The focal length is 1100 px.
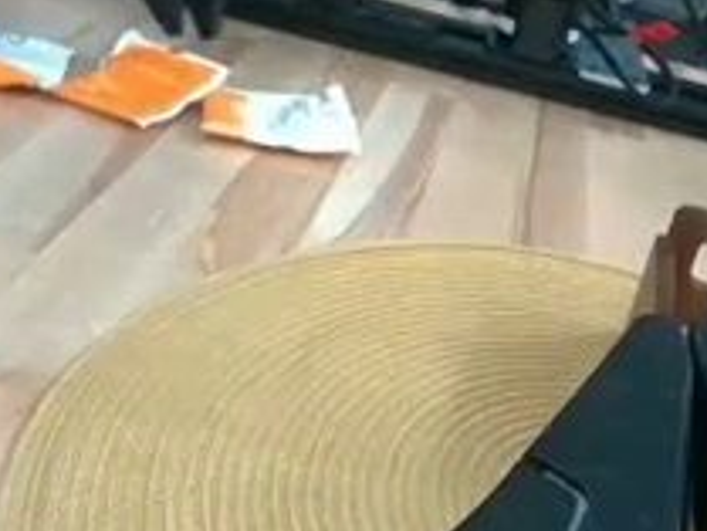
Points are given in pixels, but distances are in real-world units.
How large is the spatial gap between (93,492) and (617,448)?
275mm

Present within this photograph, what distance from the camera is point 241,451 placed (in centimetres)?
35.6

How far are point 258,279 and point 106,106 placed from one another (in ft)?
0.539

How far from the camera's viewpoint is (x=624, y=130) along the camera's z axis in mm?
703

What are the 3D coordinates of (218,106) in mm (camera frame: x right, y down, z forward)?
(-67, -83, 597)

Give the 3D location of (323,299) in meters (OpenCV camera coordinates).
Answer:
(-0.010, 0.013, 0.446)

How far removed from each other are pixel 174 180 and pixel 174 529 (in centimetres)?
22.9

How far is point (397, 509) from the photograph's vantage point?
343mm

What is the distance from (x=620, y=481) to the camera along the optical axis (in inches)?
2.77

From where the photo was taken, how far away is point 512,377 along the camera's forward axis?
1.366 feet

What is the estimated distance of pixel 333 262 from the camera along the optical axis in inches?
18.80

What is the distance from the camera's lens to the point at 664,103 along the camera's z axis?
0.725 metres

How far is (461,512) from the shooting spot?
1.129 ft

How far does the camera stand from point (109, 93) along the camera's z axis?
58.3cm

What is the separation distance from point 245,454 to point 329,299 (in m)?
0.106

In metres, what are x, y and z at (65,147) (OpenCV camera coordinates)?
(-0.125, -0.055, 0.534)

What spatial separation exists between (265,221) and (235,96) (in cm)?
13.5

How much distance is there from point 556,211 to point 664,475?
508 mm
